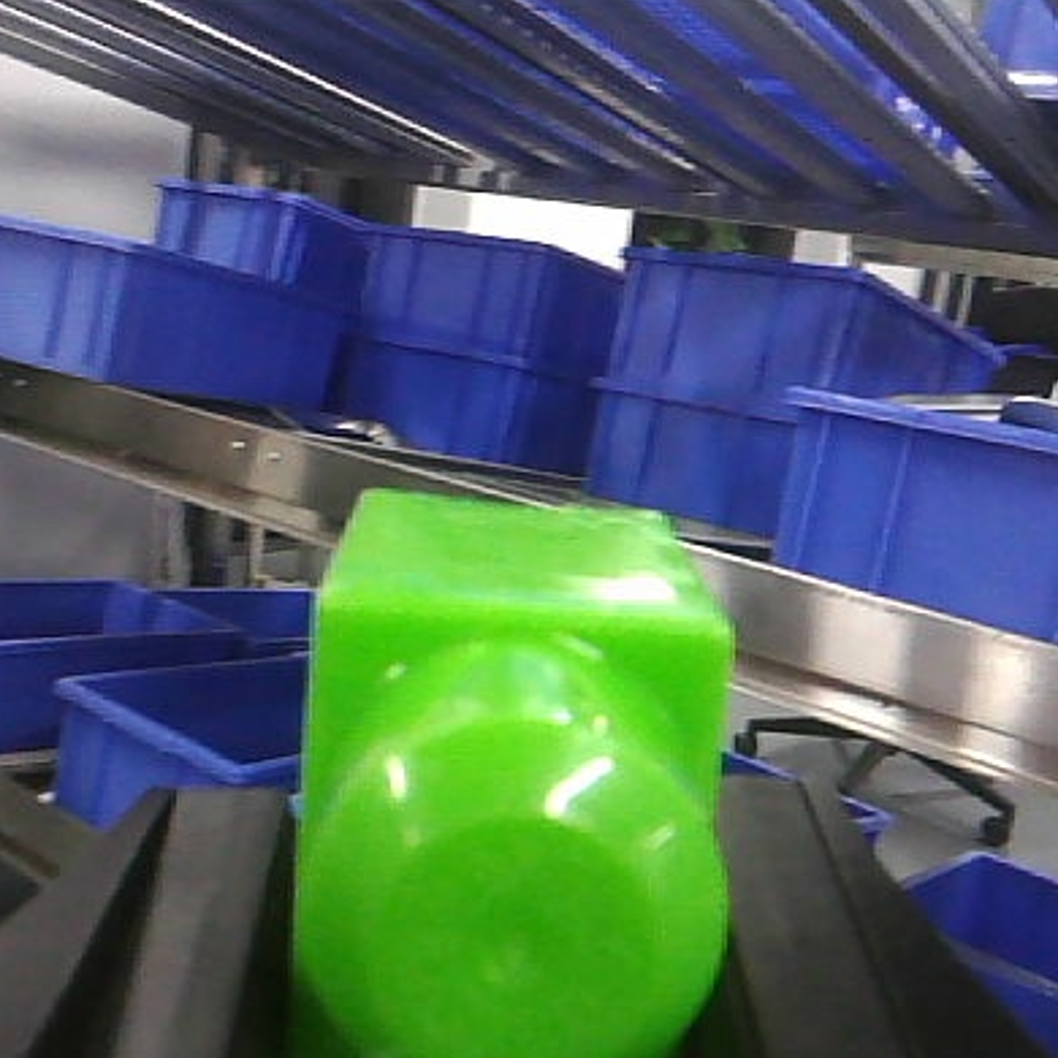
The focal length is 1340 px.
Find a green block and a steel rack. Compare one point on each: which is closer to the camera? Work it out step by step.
Green block: at (508, 769), depth: about 8.7 cm
Steel rack: at (983, 674), depth: about 101.2 cm
Depths: 8.7 < 101.2
Answer: green block
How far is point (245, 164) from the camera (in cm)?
246.0
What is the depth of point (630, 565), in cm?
11.0
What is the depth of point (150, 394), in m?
1.682
